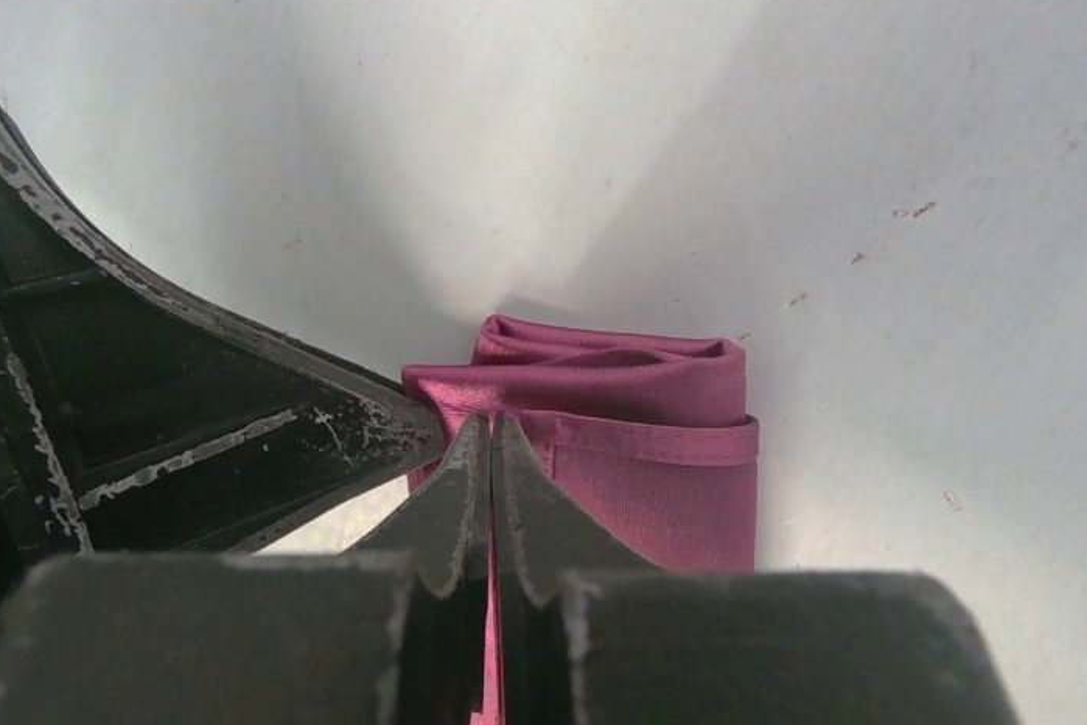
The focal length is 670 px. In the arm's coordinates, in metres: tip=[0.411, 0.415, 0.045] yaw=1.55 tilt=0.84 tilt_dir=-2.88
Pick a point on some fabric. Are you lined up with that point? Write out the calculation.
Fabric: pixel (622, 402)
Spot straight below the gripper: (524, 407)
Gap right in the image: about 0.028 m
Gap up in the image: about 0.007 m
Image right, in the arm's axes = (cos(yaw), sin(yaw)) = (cos(1.55), sin(1.55)) = (0.021, 1.000)
Image up, in the arm's axes = (-sin(yaw), cos(yaw)) = (-1.000, 0.021)
Move = gap right * image right + gap up * image up = 0.028 * (0.021, 1.000) + 0.007 * (-1.000, 0.021) = (-0.006, 0.028) m
New position = tip + move = (0.411, 0.415) + (-0.006, 0.028) = (0.405, 0.443) m
Length of the move = sqrt((-0.006)^2 + 0.028^2) = 0.029 m
Lined up (within 0.02 m)? 0.029 >= 0.02, so no
